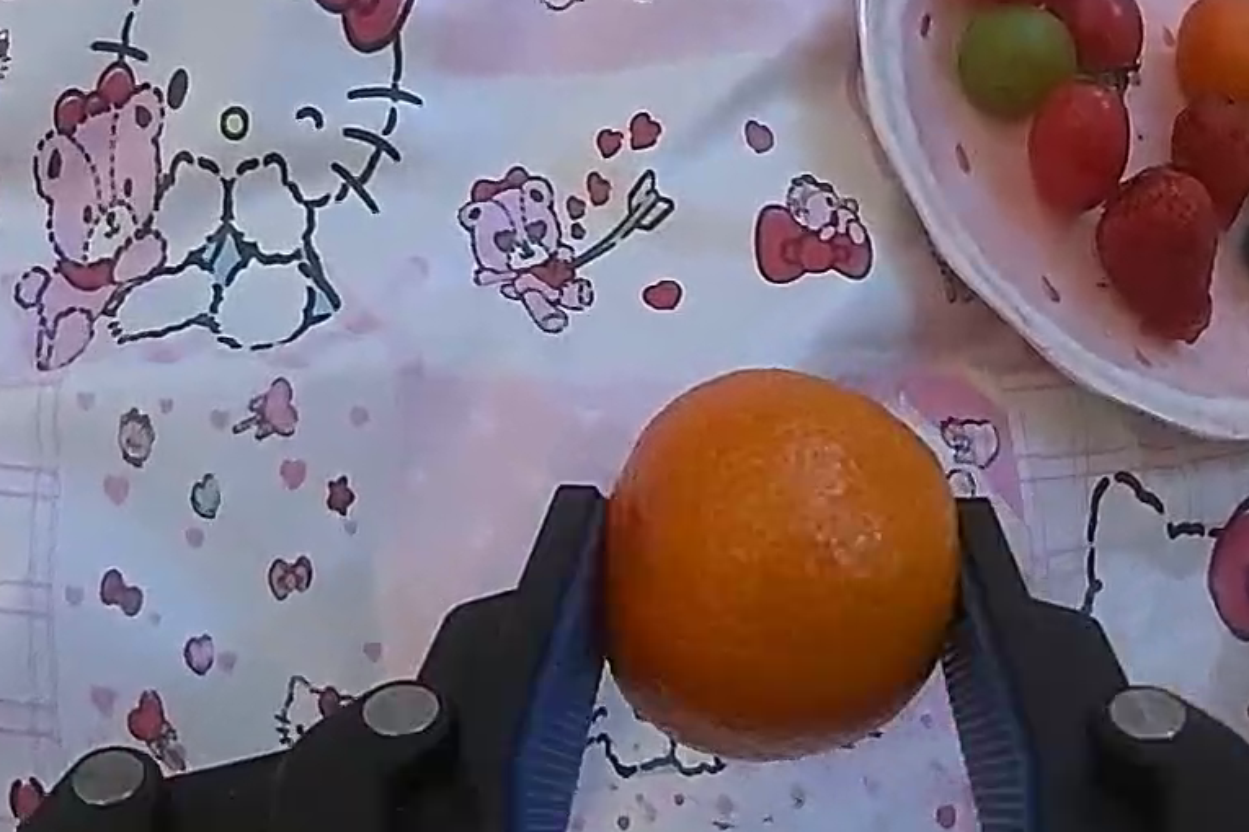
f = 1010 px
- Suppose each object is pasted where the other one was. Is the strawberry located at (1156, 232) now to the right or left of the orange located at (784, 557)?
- Left.
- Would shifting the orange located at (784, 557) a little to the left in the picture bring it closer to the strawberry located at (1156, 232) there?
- No.
